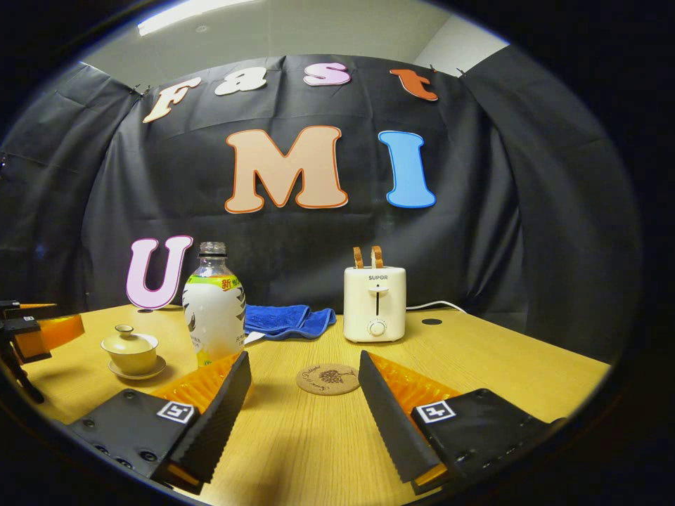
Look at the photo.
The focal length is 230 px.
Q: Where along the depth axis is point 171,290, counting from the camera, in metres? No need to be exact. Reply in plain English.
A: Relative to the camera, point 171,290 sits at a depth of 0.57 metres.
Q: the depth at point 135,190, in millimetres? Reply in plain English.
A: The camera is separated from point 135,190 by 555 millimetres.
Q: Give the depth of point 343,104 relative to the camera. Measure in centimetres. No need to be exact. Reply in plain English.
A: Along the camera's viewing axis, point 343,104 is 61 centimetres out.
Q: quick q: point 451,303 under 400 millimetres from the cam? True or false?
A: false
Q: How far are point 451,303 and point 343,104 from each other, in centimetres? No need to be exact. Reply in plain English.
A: The Euclidean distance from point 451,303 to point 343,104 measures 81 centimetres.
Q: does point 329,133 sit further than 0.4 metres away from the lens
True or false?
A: true
